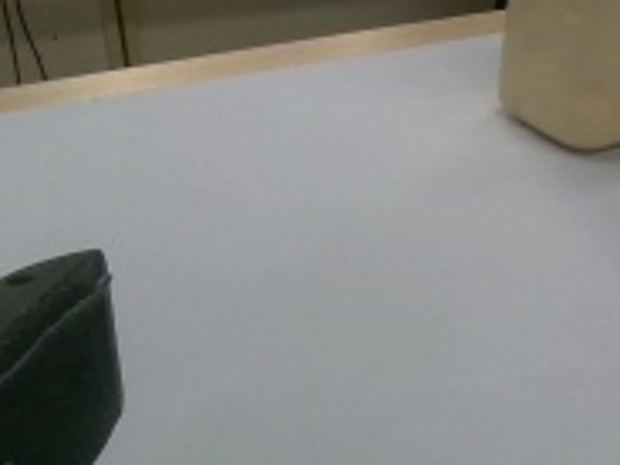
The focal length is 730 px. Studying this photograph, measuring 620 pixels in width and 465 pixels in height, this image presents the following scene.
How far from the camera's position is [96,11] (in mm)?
1489

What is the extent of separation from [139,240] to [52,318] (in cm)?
24.1

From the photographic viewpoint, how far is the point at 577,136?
0.371m

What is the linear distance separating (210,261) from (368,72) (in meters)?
0.220

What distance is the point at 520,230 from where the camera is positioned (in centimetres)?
31.9

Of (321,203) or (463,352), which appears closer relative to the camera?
(463,352)

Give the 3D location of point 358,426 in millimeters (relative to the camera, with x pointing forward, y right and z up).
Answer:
(230, 16, -61)

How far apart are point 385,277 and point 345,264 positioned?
18 mm

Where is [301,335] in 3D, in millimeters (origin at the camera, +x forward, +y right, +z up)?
(267, -2, -37)

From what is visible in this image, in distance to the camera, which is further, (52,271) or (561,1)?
(561,1)

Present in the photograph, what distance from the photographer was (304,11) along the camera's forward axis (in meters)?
1.686

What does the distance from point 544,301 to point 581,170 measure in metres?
0.116

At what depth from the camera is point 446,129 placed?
0.406 metres

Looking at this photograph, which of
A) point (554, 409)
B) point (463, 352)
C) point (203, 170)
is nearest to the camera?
point (554, 409)

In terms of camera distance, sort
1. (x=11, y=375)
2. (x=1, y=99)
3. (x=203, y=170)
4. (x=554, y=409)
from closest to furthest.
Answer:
(x=11, y=375) → (x=554, y=409) → (x=203, y=170) → (x=1, y=99)

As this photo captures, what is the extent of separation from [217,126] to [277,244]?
120 mm

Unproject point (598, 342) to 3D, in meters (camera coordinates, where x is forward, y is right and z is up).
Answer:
(0.258, 0.106, -0.040)

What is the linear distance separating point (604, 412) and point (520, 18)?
0.747 feet

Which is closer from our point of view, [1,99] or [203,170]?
[203,170]

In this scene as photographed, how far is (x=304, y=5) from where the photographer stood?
168.0cm

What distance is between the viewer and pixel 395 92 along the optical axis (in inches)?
17.61

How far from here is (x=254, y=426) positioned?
0.232 metres

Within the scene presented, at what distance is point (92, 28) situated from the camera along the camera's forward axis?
1505 mm
